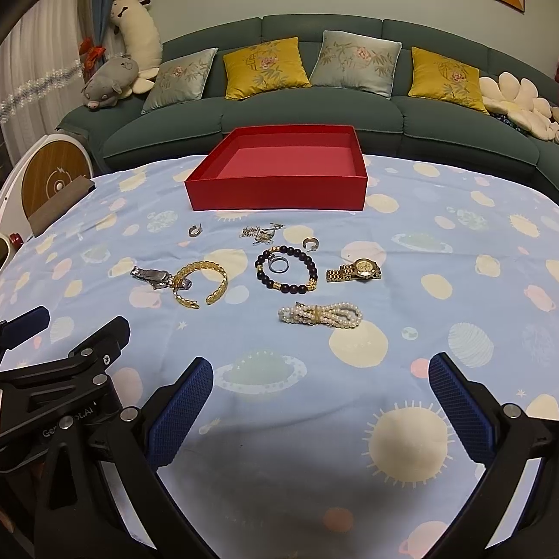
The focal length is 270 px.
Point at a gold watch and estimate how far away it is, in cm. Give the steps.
Position in the image: (364, 268)
Edges: (326, 271), (379, 268)
Span in the image = √((379 − 326)² + (271 − 268)²) = 53 px
Physical span ≈ 5.2 cm
Distance from the camera = focal length × physical span ÷ span in the image = 270 × 5.2 ÷ 53 = 26.5 cm
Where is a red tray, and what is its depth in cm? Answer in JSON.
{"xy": [286, 165], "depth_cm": 42.9}
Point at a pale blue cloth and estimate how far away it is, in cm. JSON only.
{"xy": [271, 474], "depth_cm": 14.0}
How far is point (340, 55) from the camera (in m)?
0.97
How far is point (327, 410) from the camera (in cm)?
17.4
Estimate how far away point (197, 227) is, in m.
0.32
